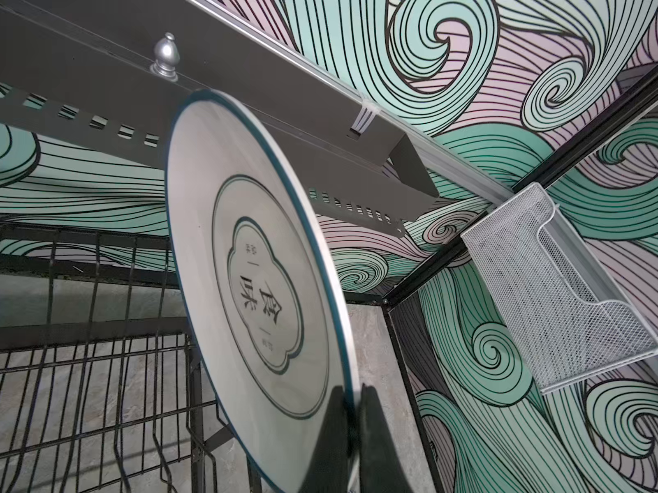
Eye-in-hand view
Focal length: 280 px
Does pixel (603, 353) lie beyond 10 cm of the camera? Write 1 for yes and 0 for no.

1

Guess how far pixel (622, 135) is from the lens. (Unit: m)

0.414

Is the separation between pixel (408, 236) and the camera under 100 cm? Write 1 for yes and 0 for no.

1

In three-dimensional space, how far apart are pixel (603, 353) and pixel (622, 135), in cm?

33.1

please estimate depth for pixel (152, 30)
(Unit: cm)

23.3

